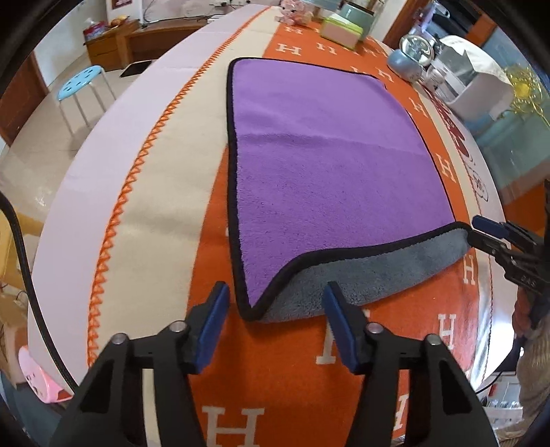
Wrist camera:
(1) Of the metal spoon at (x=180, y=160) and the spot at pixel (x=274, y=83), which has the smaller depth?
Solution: not visible
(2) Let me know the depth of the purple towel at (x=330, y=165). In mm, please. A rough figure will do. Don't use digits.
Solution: one hundred eighty-nine millimetres
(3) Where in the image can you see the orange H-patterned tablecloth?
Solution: (x=285, y=371)
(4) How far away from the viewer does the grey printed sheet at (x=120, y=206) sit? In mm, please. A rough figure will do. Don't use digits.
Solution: not in view
